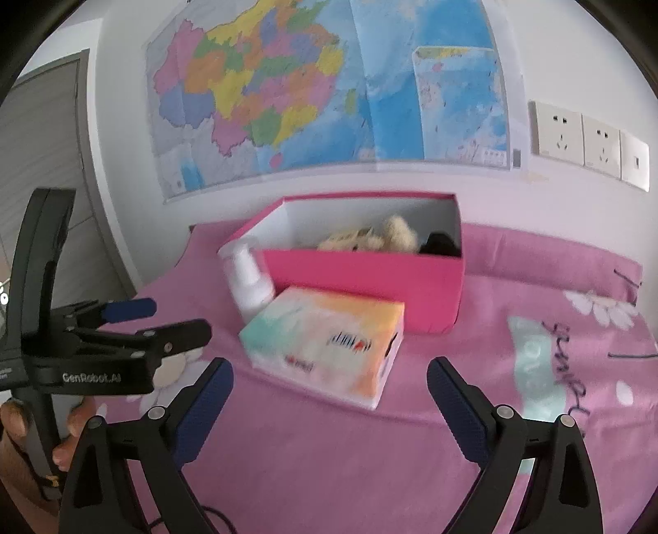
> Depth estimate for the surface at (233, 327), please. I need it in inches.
Its depth is about 11.9 in.
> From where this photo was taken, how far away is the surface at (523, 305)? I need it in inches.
It's 9.7 in away.
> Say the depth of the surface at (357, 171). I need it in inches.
The camera is 15.1 in from the surface at (357, 171).
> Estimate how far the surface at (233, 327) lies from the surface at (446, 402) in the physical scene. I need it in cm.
Approximately 27.7 cm.
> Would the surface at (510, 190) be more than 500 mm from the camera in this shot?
No.
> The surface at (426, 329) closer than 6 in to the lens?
No.
